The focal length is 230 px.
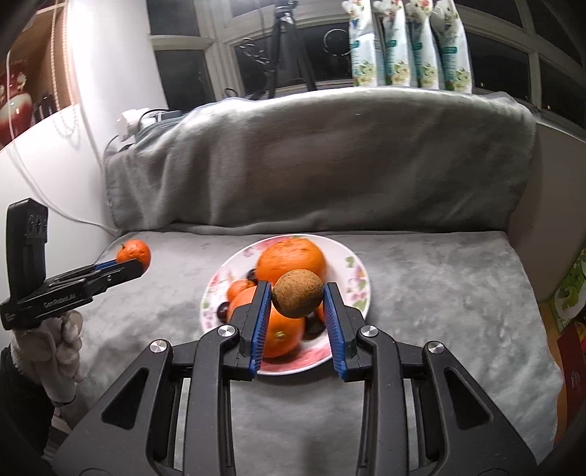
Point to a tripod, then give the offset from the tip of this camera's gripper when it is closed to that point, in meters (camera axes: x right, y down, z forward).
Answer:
(275, 51), offset (-0.032, -0.327, 0.149)

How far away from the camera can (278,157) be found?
28.2 cm

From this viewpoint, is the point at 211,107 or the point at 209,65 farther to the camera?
the point at 209,65

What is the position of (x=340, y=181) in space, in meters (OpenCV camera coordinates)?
(0.061, -0.065, 0.289)

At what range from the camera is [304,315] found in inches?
4.60

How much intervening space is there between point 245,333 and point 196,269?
0.278 meters

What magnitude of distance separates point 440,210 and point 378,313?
17.1 cm

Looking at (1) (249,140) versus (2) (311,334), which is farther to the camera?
(1) (249,140)

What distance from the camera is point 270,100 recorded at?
26.4cm

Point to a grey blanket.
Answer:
[329,160]

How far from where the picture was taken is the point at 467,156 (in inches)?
8.30

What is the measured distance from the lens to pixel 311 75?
28.6 centimetres

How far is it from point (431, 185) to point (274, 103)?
8.98 inches

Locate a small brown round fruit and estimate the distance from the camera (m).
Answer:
(297,292), 0.112 m

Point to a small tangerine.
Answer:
(237,288)

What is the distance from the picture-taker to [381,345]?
70 mm

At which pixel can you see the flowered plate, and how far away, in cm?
(356, 271), 22.9 cm

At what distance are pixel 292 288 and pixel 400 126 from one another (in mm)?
223

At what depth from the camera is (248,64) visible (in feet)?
2.888

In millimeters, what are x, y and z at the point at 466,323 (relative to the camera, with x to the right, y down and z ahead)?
(176, 95, 167)

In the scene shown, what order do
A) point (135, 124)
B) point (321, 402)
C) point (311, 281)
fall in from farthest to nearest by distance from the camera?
1. point (135, 124)
2. point (321, 402)
3. point (311, 281)

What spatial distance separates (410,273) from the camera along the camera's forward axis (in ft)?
0.787
